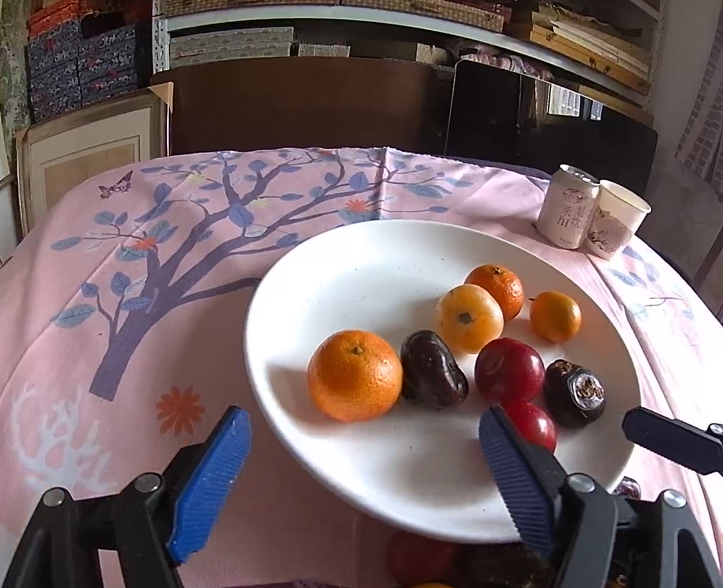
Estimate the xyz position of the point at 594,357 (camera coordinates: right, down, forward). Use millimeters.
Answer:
(171, 44, 219)

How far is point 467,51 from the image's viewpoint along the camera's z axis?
100.0cm

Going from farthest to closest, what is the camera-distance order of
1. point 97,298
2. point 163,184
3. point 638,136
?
point 638,136, point 163,184, point 97,298

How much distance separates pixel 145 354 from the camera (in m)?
0.205

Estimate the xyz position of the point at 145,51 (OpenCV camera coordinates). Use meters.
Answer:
(-0.706, -0.817, 0.809)

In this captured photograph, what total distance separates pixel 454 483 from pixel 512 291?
0.136m

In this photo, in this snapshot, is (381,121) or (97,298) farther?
(381,121)

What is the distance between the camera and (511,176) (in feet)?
1.770

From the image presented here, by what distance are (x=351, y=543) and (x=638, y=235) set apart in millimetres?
1663

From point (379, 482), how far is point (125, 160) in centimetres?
116.4

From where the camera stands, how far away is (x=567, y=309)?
0.738 ft

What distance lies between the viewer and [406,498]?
5.49 inches

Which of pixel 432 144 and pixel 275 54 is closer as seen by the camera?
pixel 275 54

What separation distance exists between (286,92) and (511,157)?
2.466ft

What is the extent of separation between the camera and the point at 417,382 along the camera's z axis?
17.1 centimetres

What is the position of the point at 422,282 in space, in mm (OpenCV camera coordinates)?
(49, -9, 280)

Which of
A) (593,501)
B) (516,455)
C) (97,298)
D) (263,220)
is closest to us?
(593,501)

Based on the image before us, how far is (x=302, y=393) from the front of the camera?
182 millimetres

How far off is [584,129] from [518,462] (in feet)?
4.541

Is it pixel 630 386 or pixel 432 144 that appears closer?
pixel 630 386

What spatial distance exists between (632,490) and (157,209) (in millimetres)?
496

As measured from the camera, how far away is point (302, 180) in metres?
0.429

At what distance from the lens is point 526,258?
0.288 metres
